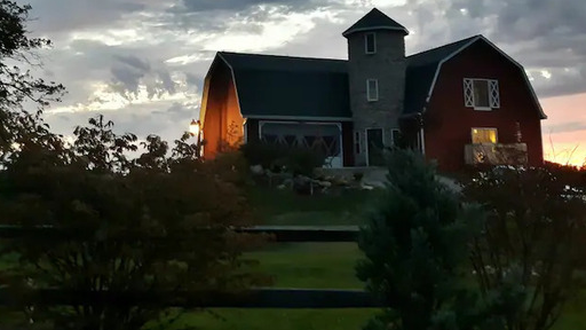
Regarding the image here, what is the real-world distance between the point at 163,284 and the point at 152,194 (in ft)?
1.98

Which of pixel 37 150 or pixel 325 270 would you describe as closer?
pixel 37 150

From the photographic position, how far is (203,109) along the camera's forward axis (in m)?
49.1

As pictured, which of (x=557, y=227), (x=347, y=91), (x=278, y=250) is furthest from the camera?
(x=347, y=91)

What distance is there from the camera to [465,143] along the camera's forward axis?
138ft

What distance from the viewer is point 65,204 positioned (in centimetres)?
557

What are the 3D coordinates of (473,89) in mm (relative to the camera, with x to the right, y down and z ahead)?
(9219, -3832, 42870)

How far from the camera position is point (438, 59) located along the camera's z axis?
42130mm

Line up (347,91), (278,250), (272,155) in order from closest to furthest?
(278,250) → (272,155) → (347,91)

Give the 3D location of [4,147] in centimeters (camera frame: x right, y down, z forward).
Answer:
(-193, -12, 576)

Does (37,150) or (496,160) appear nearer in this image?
(37,150)

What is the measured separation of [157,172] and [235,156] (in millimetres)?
622

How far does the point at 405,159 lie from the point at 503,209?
5.60 feet

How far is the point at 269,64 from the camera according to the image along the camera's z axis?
145ft

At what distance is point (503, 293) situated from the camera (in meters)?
5.21

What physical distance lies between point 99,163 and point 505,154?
365 cm

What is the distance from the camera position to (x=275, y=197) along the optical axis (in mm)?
29983

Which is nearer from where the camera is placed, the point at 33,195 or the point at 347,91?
the point at 33,195

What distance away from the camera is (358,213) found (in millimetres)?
5955

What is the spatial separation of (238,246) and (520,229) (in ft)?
8.16

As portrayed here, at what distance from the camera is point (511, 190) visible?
6.92 m

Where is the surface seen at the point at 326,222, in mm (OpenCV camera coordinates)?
(930, 1585, 23289)

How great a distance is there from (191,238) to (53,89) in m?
26.3
